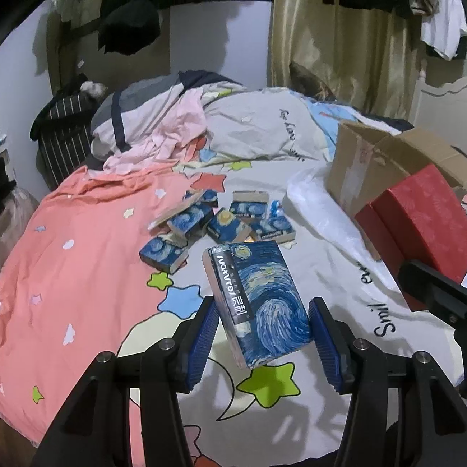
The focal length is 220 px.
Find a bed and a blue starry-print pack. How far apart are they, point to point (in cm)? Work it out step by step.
Bed: at (92, 252), depth ≈ 31.1 cm
Blue starry-print pack: at (259, 298), depth ≈ 10.7 cm
Gap across the image ≈ 30.7 cm
Depth gap = 31.1 − 10.7 = 20.4 cm
Total distance = √(gap across the image² + depth gap²) = √(30.7² + 20.4²) = 36.9 cm
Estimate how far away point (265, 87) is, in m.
1.11
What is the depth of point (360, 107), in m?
1.24
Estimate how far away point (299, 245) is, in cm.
34.7
